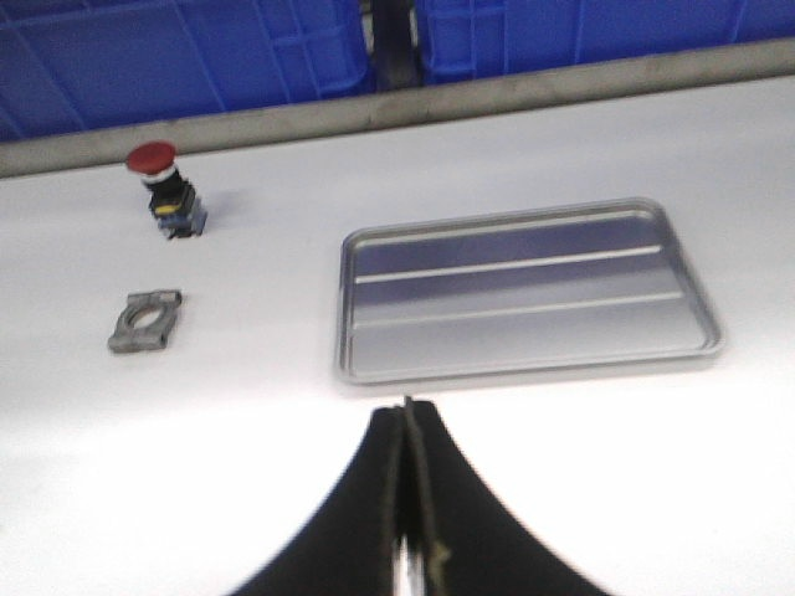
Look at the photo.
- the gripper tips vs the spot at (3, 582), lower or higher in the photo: higher
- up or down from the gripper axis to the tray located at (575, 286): down
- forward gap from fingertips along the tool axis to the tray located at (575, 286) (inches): 11.4
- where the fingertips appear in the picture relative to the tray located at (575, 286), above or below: below
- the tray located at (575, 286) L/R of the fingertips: right
